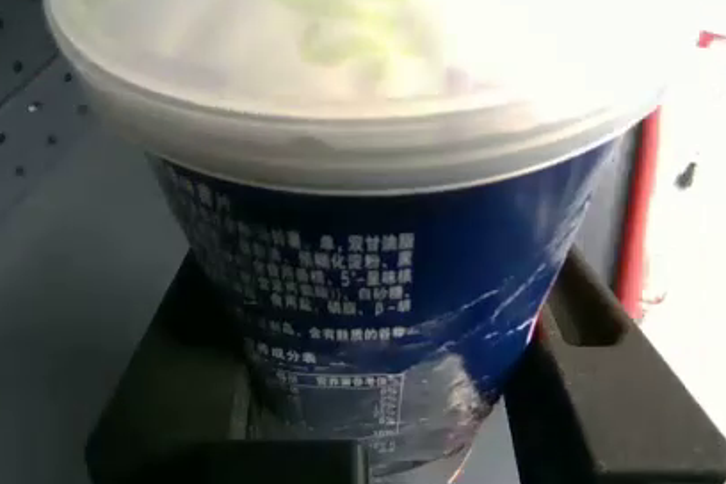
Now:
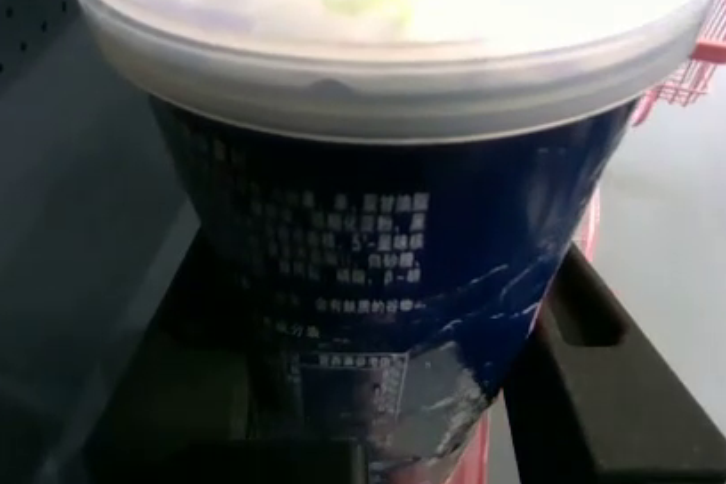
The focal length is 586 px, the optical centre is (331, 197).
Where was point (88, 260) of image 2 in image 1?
hidden
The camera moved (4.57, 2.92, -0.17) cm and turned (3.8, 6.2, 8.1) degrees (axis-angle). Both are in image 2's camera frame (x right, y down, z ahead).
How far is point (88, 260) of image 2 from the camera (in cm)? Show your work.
Same point in image 1: hidden, so can't triangulate
Depth by eye: about 27.9 cm
